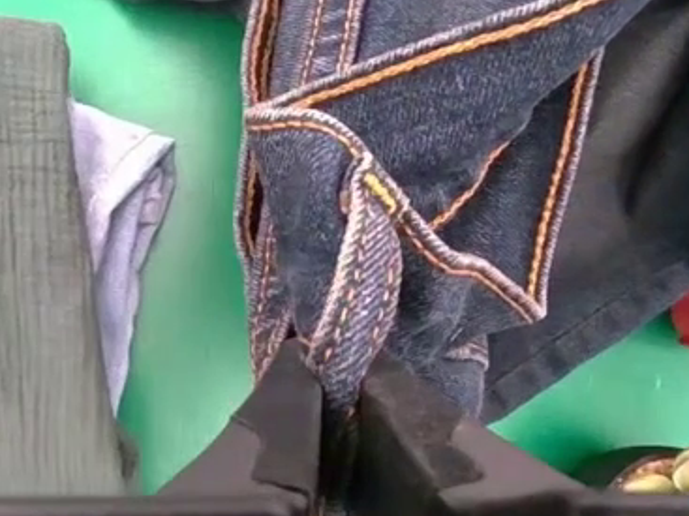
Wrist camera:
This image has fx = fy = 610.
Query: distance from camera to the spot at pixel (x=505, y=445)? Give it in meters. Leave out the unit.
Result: 0.069
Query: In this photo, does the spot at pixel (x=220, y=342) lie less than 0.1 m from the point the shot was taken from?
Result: no
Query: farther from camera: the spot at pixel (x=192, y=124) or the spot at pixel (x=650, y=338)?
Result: spot at pixel (x=650, y=338)
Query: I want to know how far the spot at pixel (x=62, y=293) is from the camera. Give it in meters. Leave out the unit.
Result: 0.255
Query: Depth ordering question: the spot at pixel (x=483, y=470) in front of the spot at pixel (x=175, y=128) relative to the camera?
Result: yes
